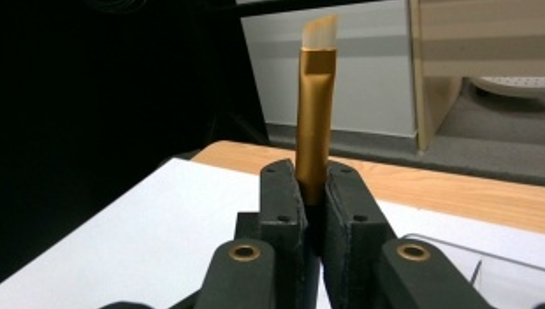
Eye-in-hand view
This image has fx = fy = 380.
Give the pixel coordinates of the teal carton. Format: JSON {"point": null}
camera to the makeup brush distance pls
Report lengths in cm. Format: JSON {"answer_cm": 8.8}
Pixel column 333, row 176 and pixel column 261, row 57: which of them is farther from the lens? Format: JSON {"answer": "pixel column 261, row 57"}
